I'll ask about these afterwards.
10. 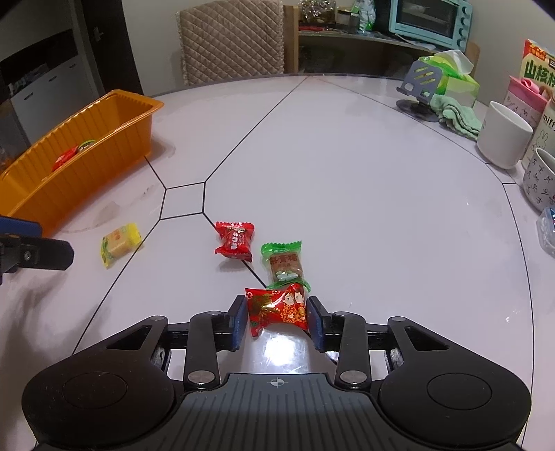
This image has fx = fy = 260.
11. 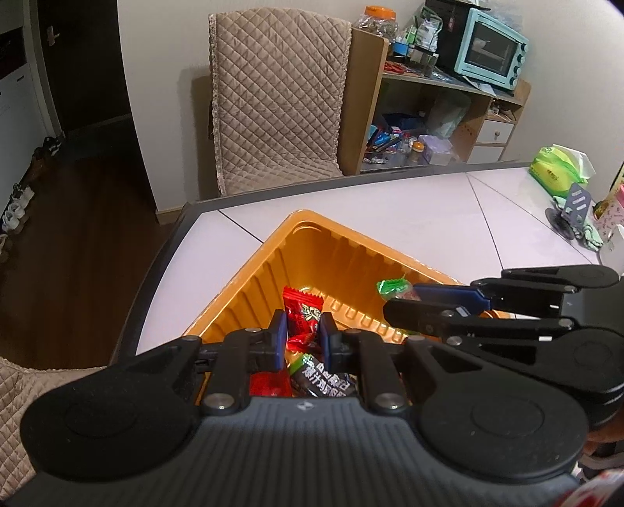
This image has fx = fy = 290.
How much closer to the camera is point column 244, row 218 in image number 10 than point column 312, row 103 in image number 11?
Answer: 25.1 inches.
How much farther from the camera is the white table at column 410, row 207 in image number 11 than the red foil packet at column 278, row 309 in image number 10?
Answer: 9.4 inches.
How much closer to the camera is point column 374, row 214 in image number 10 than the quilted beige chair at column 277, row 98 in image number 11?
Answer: 23.3 inches.
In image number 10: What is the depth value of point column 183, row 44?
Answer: Approximately 30.8 inches.
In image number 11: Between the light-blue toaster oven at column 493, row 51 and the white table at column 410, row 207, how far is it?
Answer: Approximately 43.8 inches.
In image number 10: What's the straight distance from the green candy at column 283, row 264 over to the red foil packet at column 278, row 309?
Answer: Approximately 1.7 inches.
